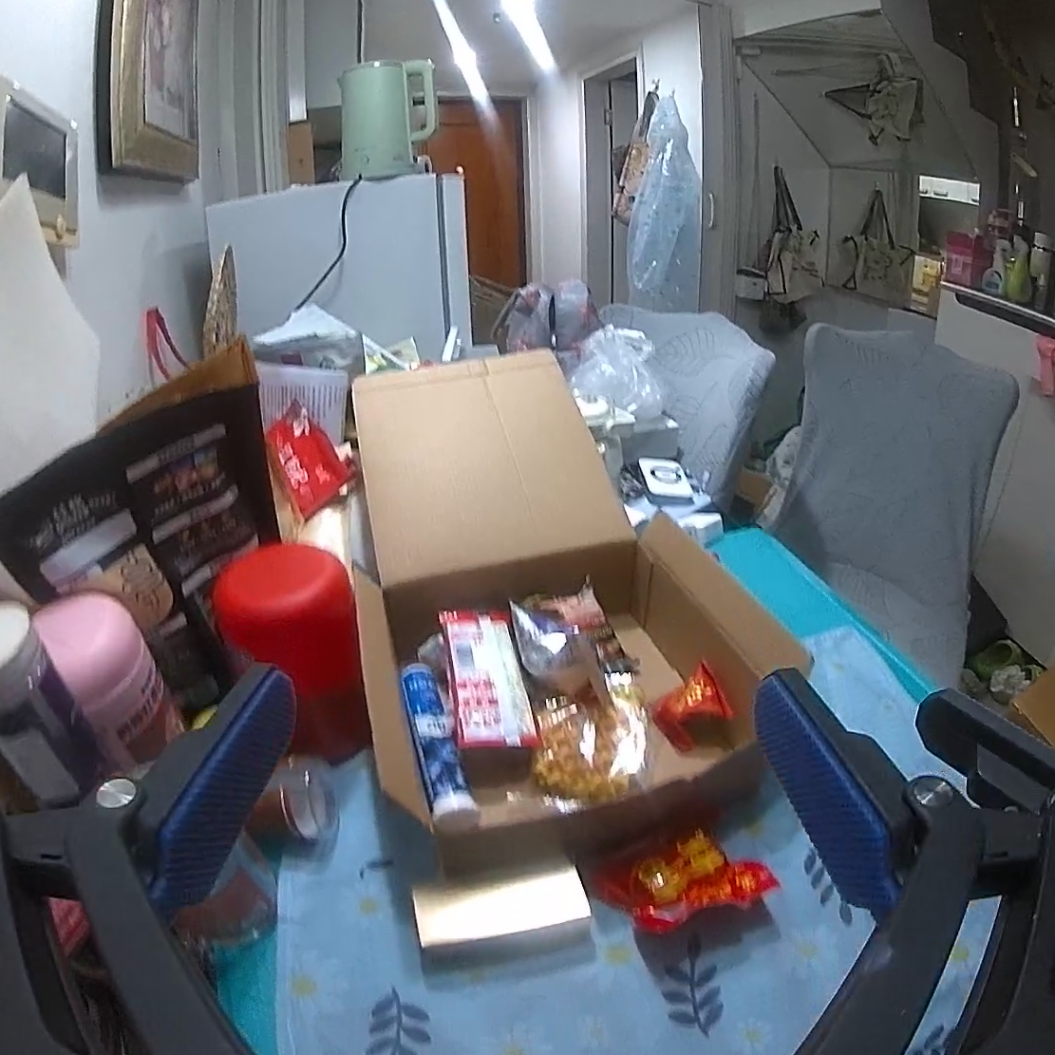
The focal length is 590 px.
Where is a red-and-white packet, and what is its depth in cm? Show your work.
Location: (486, 691)
Opposite edges: (450, 685), (521, 674)
Size in the image = √((521 − 450)² + (685 − 674)²) = 72 px
Actual size ≈ 5.4 cm
Depth = focal length × actual size / size in the image = 590 × 5.4 / 72 = 44.2 cm
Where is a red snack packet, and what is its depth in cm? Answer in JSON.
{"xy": [688, 881], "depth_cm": 28.9}
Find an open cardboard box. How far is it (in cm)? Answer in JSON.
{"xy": [494, 516], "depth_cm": 51.8}
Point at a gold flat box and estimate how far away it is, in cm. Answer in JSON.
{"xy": [499, 905], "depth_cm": 27.6}
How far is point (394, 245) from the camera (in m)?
1.027
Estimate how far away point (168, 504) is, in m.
0.384
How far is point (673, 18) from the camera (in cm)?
166.6
